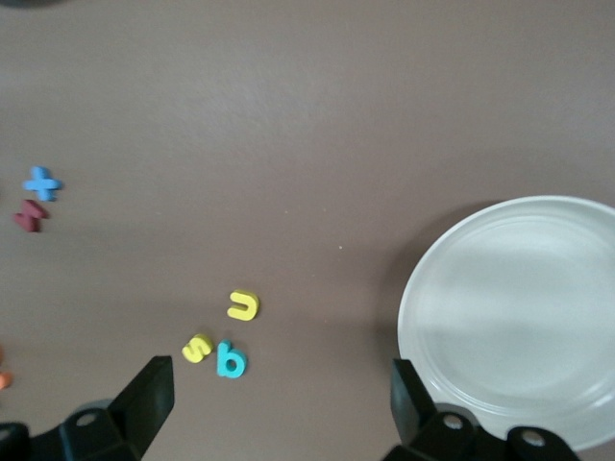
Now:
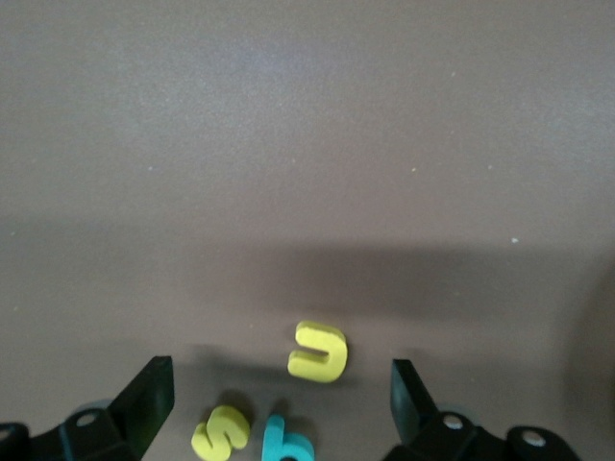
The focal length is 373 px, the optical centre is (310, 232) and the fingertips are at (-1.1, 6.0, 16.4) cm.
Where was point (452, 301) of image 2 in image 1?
[310, 279]
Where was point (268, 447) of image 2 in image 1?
[220, 353]
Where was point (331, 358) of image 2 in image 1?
[249, 308]
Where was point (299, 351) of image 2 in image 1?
[232, 305]
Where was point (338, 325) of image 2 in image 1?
[252, 290]
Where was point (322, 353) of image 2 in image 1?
[244, 306]
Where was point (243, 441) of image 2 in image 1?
[208, 350]
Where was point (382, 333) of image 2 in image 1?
[275, 295]
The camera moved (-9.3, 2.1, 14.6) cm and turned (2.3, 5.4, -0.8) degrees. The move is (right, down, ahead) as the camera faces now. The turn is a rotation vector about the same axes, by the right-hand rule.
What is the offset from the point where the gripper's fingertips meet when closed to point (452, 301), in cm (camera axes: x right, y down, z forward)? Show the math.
Same point in image 1: (310, 279)
Lens distortion: small
Without the rotation = (310, 279) rotated by (-2.3, -5.4, 0.8) degrees = (274, 294)
Shift in x = 274 - 452 = -178 px
Pixels from centre = 274 - 310 = -36 px
Depth = (focal length × move right - pixels from centre × move ahead) / shift = (373 × (-9.3) - (-36) × 14.6) / (-178) = (-3468.9 - (-525.6)) / (-178) = -2943.3 / (-178) = 16.5 cm
Right of the camera = (x - centre x) × depth / focal length = (452 - 310) × 16.5 / 373 = 6.3 cm
Down from the camera = (y - centre y) × depth / focal length = (301 - 232) × 16.5 / 373 = 3.1 cm
Offset = (right, down, depth) - fingertips = (6.3, 3.1, 16.5) - (-1.1, 6.0, 16.4) = (7.4, -2.9, 0.1) cm
Between the fingers? no
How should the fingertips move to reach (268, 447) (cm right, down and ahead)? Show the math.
Same point in image 1: (220, 353)
Lens distortion: small
Without the rotation = (220, 353) rotated by (-2.3, -5.4, 0.8) degrees = (178, 372)
Shift in x = 178 - 268 = -90 px
Pixels from centre = 178 - 310 = -132 px
Depth = (focal length × move right - pixels from centre × move ahead) / shift = (373 × (-9.3) - (-132) × 14.6) / (-90) = (-3468.9 - (-1927.2)) / (-90) = -1541.7 / (-90) = 17.1 cm
Right of the camera = (x - centre x) × depth / focal length = (268 - 310) × 17.1 / 373 = -1.9 cm
Down from the camera = (y - centre y) × depth / focal length = (447 - 232) × 17.1 / 373 = 9.9 cm
Offset = (right, down, depth) - fingertips = (-1.9, 9.9, 17.1) - (-1.1, 6.0, 16.4) = (-0.8, 3.9, 0.7) cm
Between the fingers? no
